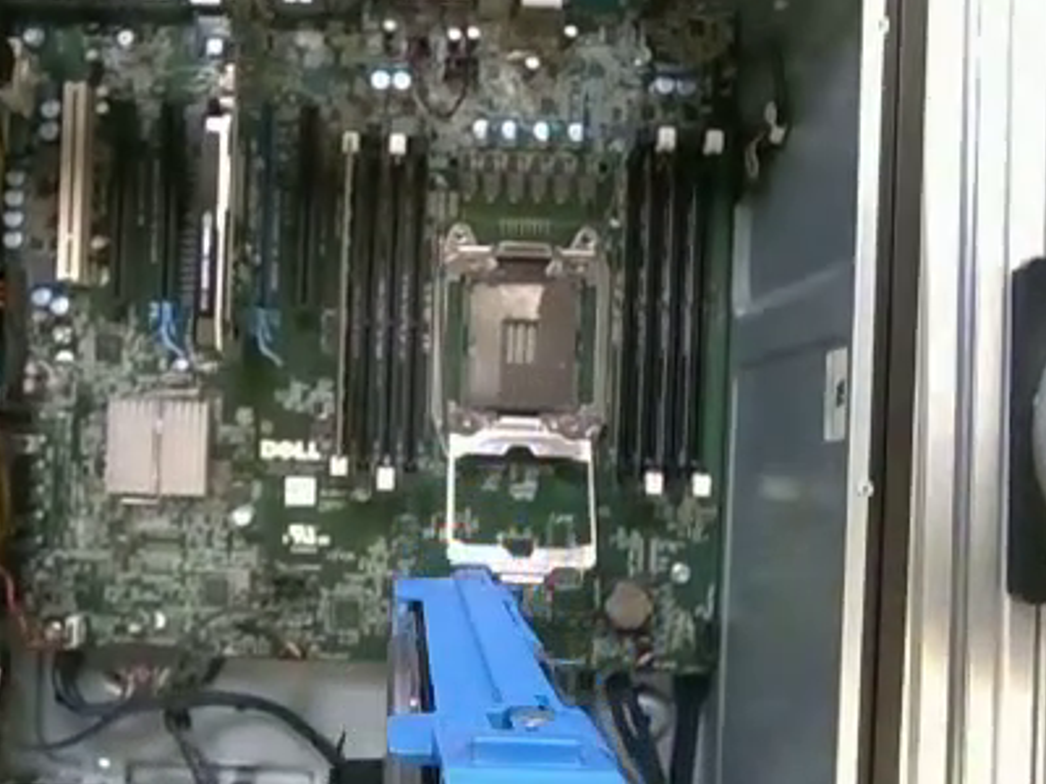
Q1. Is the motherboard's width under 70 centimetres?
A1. yes

